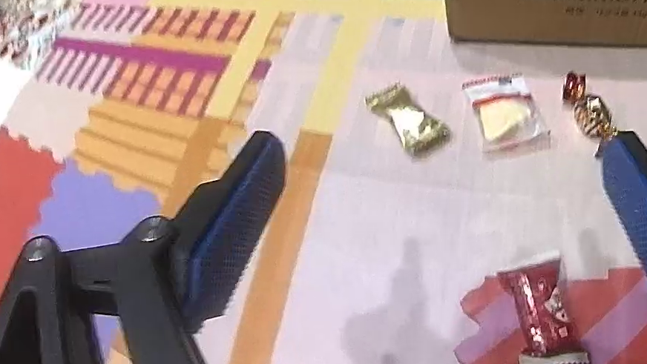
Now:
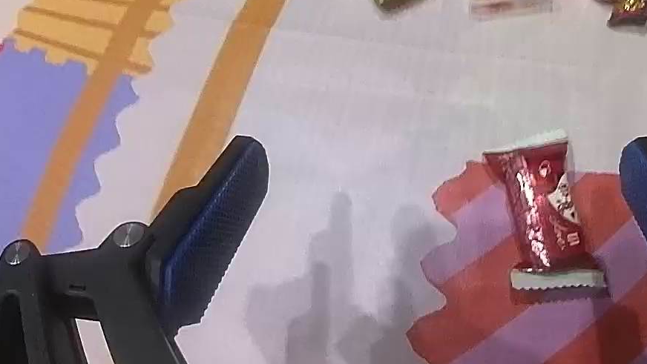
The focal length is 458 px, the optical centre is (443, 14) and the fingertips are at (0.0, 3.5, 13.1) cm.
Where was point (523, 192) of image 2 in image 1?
[527, 300]
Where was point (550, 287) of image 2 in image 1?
out of view
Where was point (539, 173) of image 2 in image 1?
[538, 287]
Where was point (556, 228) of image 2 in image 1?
[551, 326]
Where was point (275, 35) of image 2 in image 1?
[325, 177]
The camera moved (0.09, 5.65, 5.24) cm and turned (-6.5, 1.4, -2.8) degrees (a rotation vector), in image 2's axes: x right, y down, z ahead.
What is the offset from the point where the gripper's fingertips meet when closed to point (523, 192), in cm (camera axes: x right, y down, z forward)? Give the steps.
Match in image 1: (527, 300)
Lens distortion: too large to triangulate
Depth by eye ~ 15.2 cm
Right of the camera ~ 2.8 cm
Down from the camera ~ 6.3 cm
Offset = (right, down, depth) - fingertips = (2.8, 6.3, 15.2) - (0.0, 3.5, 13.1) = (2.8, 2.8, 2.1) cm
Would the fingertips close on that exact spot? no
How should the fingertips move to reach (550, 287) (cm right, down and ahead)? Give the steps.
Match in image 1: out of view, so can't triangulate
Depth by eye ~ 13.0 cm
Right of the camera ~ 3.6 cm
Down from the camera ~ 9.1 cm
Offset = (right, down, depth) - fingertips = (3.6, 9.1, 13.0) - (0.0, 3.5, 13.1) = (3.6, 5.6, -0.1) cm
Would the fingertips close on that exact spot? no
